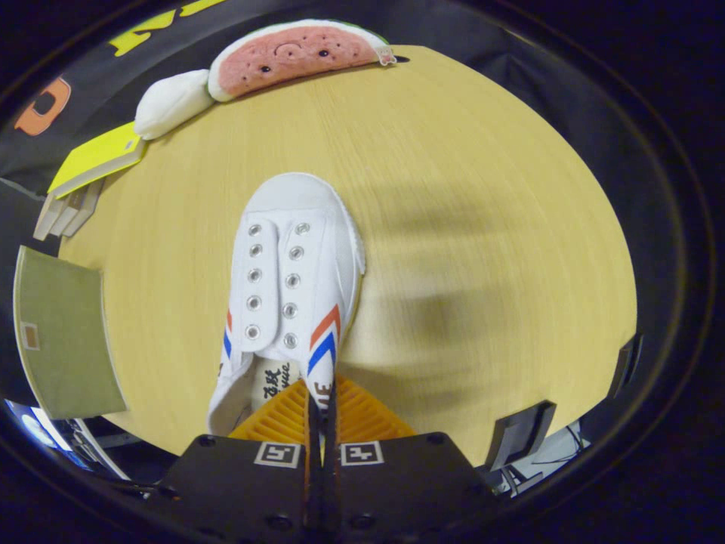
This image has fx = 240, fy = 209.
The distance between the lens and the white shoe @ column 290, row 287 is 12.9 centimeters.
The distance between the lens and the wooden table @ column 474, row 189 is 17.8 centimeters.
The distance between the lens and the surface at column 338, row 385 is 12.3 centimeters.
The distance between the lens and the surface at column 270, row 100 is 25.5 centimeters.
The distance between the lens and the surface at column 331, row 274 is 13.0 centimeters.
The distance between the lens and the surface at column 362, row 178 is 19.3 centimeters.
